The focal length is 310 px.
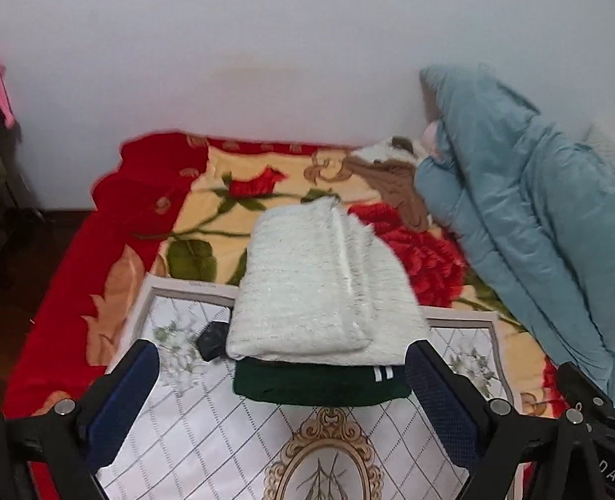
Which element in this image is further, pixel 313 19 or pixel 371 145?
pixel 371 145

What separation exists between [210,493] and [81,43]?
4.656 ft

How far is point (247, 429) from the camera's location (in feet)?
1.367

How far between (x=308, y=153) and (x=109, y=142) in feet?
2.806

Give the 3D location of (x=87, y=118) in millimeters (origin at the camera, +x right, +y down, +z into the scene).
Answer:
(-914, -566, 965)

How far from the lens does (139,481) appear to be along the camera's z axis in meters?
0.329

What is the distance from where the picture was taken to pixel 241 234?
0.744 m

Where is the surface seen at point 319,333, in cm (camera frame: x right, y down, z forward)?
(1.6, 10.6, 38.2)

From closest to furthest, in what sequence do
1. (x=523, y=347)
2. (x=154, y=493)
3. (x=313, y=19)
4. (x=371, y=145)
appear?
(x=154, y=493)
(x=523, y=347)
(x=313, y=19)
(x=371, y=145)

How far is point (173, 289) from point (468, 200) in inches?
30.55

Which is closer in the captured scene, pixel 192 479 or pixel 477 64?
pixel 192 479

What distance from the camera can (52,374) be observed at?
0.407 m

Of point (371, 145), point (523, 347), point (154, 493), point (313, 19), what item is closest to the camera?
point (154, 493)

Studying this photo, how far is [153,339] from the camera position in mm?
521

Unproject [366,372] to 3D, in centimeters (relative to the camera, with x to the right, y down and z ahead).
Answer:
(10.2, 20.5, 48.2)

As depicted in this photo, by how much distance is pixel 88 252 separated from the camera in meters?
0.624

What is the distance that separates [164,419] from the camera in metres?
0.418

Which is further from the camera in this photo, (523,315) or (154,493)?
(523,315)

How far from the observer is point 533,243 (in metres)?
0.616

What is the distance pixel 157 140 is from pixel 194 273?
67.8 cm

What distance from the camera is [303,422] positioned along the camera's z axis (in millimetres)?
438

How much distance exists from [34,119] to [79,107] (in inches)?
12.93

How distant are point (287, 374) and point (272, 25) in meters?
0.972
